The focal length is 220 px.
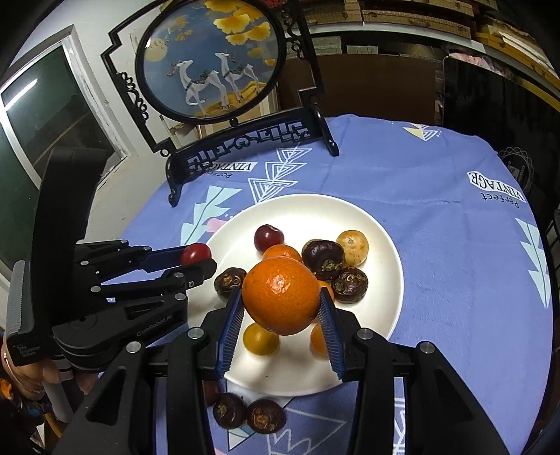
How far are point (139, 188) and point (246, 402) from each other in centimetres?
136.1

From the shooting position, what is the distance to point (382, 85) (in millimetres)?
751

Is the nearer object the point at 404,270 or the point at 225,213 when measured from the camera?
the point at 404,270

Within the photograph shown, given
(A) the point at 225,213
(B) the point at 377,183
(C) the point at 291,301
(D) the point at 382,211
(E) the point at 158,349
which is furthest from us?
(A) the point at 225,213

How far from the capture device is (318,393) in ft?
0.573

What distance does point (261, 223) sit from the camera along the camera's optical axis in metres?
0.315

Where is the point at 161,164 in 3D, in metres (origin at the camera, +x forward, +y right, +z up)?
(1.221, -0.802, 0.491)

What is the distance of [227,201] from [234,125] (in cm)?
16.9

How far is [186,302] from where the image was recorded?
0.384ft

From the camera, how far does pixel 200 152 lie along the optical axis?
0.448m

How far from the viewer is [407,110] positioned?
779mm

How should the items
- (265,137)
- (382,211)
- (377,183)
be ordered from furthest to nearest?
1. (265,137)
2. (377,183)
3. (382,211)

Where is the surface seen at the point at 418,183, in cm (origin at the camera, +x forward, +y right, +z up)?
(30.6, 23.3, 9.3)

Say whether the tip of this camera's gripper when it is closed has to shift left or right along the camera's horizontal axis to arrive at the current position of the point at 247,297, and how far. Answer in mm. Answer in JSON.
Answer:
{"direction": "left", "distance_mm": 18}

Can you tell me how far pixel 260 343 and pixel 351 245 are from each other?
0.142 m

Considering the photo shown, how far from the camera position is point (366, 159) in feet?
1.247

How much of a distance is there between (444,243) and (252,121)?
0.421 meters

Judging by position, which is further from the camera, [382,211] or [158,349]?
[382,211]

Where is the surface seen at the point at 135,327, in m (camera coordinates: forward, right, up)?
(0.080, -0.071, -0.043)

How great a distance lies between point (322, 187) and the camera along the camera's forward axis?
0.358 metres

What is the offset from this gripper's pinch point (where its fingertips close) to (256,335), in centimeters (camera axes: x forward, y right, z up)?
(6.4, -2.6, -5.8)

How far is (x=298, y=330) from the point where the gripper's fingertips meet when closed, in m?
0.029

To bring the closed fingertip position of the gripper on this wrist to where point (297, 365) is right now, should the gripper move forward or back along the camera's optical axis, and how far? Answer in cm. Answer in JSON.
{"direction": "forward", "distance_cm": 6.4}

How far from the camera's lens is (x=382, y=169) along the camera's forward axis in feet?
1.153

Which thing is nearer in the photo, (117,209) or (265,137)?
(265,137)

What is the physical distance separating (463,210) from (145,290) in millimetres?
398

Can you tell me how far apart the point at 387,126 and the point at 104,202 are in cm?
138.9
